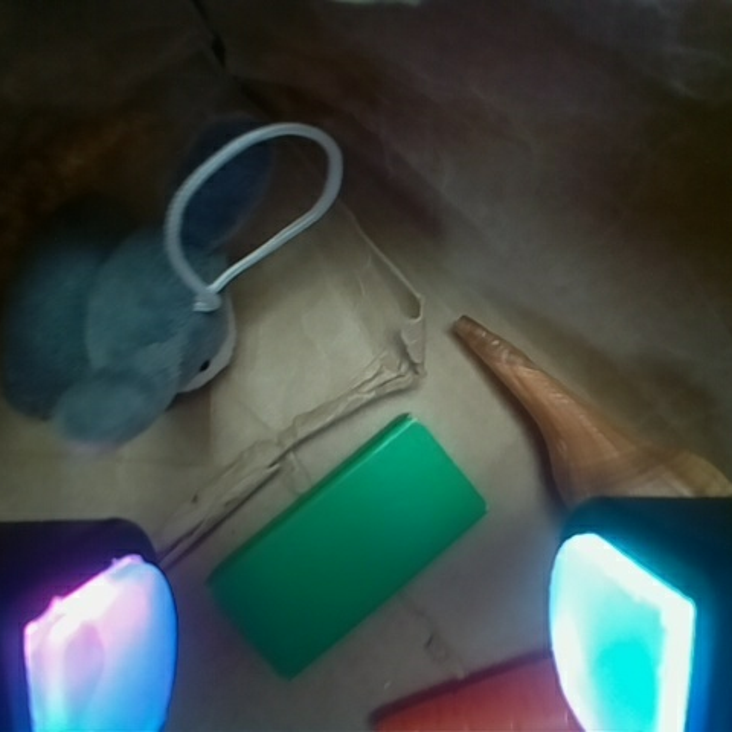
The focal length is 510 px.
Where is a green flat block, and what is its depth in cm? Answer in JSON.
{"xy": [349, 545], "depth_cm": 11.4}
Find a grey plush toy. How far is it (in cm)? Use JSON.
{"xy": [110, 328], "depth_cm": 9.0}
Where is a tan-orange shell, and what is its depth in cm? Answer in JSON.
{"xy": [575, 421], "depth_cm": 11.4}
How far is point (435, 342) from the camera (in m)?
0.132
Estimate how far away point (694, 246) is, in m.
0.096
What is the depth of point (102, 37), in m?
0.098
